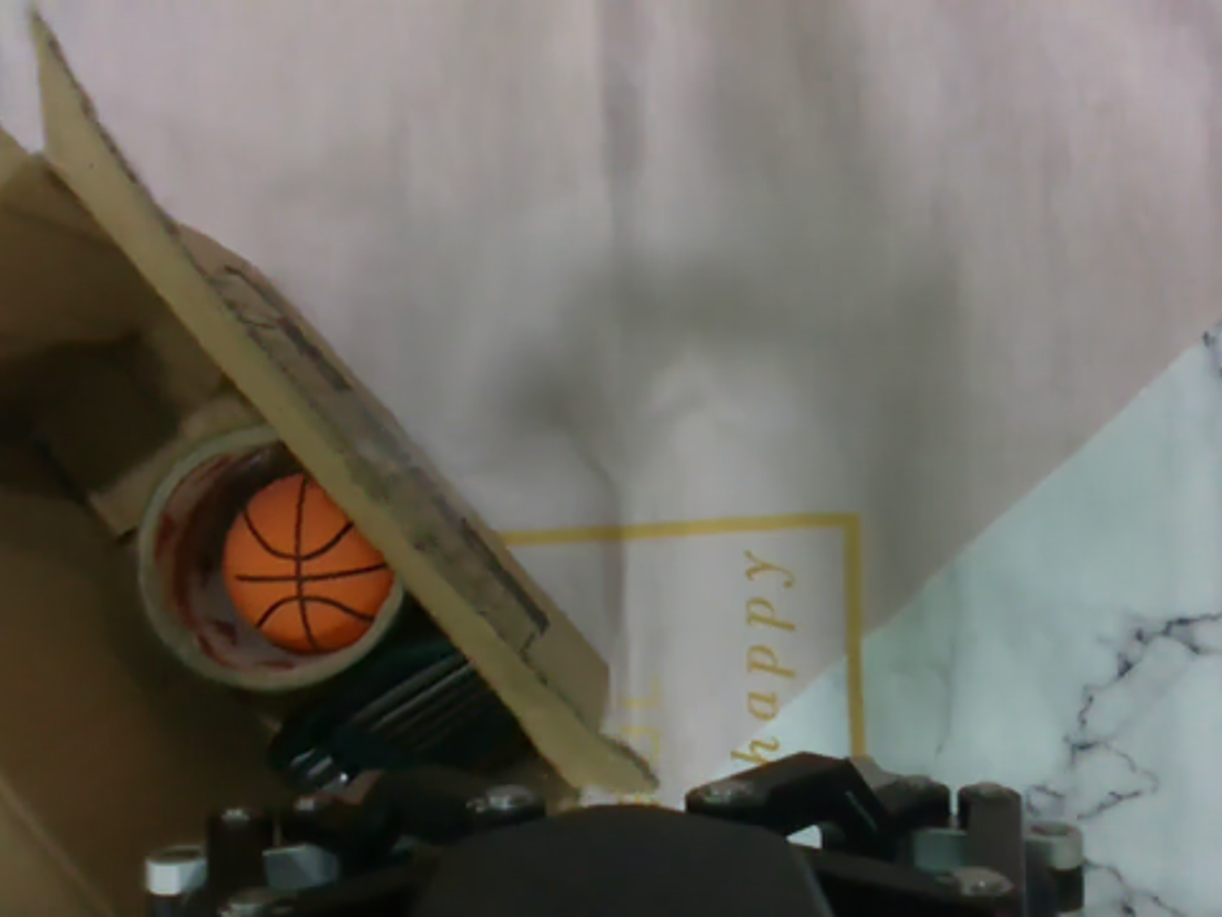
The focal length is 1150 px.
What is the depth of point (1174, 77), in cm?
42.0
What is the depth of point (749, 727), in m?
0.422
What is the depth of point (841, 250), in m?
0.419
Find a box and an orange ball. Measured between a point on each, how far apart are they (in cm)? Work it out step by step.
Box: pixel (54, 340), depth ≈ 36.5 cm
Orange ball: pixel (304, 569), depth ≈ 35.8 cm
Offset across the image ≈ 10.8 cm
Depth offset = 36.5 - 35.8 = 0.7 cm
Straight-line distance = sqrt(offset across the image^2 + depth offset^2) = sqrt(10.8^2 + 0.7^2) = 10.8 cm
